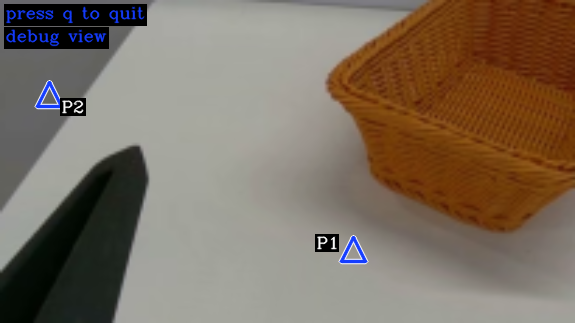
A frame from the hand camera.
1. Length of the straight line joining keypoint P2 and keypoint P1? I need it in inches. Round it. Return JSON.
{"estimate_in": 23}
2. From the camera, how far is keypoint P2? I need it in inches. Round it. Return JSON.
{"estimate_in": 31}
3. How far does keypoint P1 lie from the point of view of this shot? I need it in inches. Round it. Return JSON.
{"estimate_in": 14}
